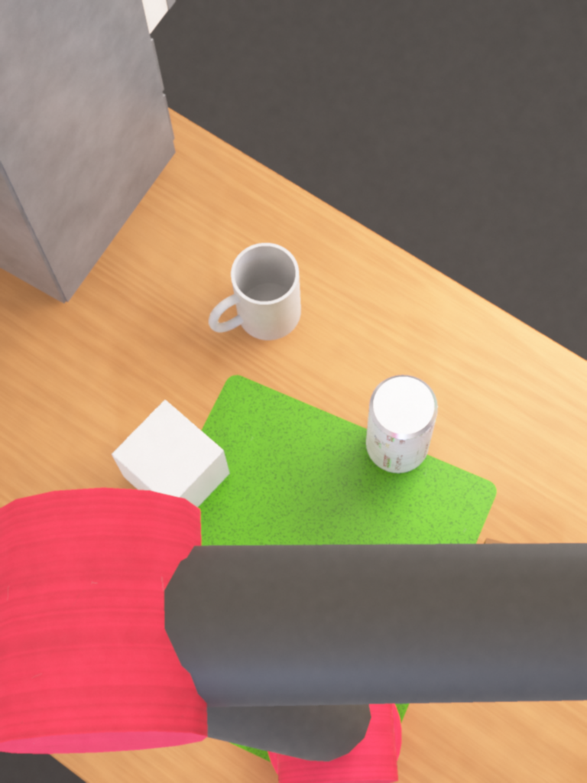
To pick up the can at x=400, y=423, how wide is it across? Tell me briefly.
Close to 0.06 metres.
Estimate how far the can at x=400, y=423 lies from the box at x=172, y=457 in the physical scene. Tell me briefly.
Somewhere around 0.23 metres.
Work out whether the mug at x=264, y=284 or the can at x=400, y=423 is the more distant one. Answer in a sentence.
The mug is the farther one.
